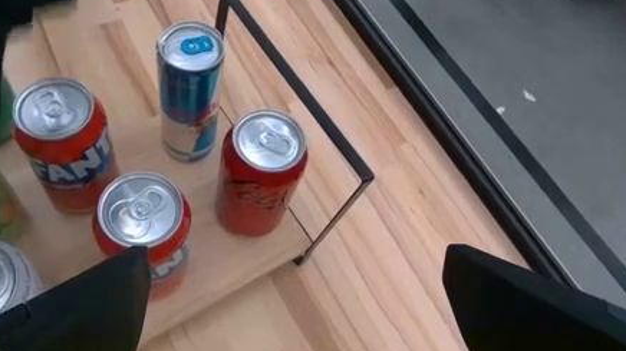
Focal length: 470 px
Need depth of the shelf at (240, 262) from the camera. Give it in millimeters. Just the number.

417

So how far away from us is the point at (141, 102) in this picture? Give it in millimeters. Just the number.

522

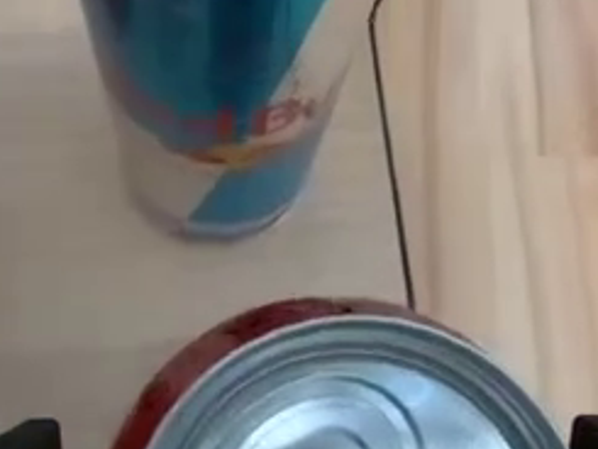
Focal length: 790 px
Need depth of the point at (482, 152) from the camera. Give it in millimeters. Just the number.

292

So how far away from us is the point at (464, 447) in this picture? Give it in millimeters. Just the number.

93

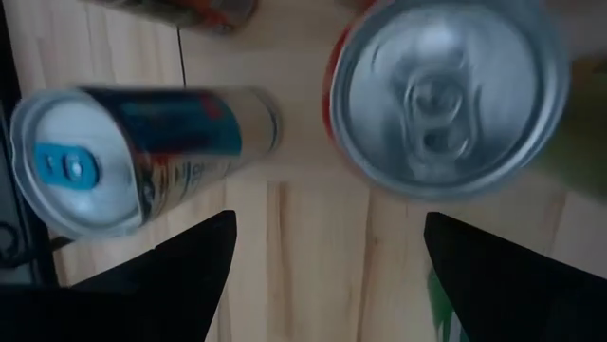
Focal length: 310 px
Need depth of the slim blue can at (123, 142) from the camera. Give it in millimeters. Just the number.

95

So how far away from us is the orange can at (446, 95) in this picture? Give it in millimeters. Just the number.

78

